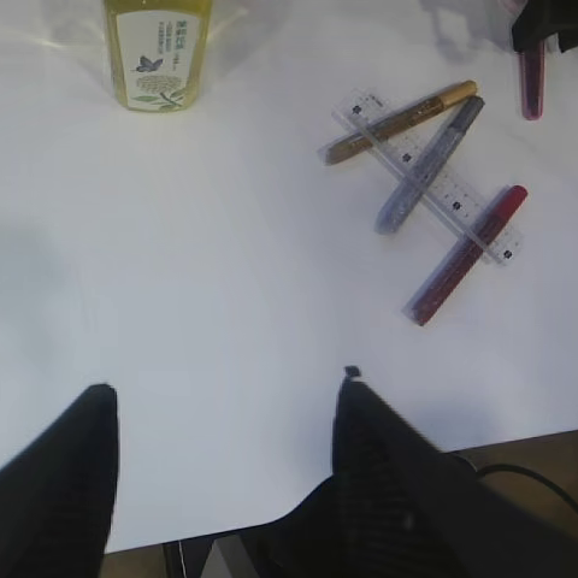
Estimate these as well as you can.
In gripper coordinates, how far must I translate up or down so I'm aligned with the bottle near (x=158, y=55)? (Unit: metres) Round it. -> Shift 0.06 m up.
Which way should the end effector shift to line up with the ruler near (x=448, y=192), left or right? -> Right, I think.
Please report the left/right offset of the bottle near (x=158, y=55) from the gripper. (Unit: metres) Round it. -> From here, 0.04 m left.
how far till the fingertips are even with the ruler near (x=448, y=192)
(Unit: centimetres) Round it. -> 34 cm along the approach axis.
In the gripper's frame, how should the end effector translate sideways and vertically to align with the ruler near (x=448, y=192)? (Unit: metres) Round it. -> Move 0.17 m right and 0.03 m down.
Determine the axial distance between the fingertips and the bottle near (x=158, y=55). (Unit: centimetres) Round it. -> Close to 26 cm.
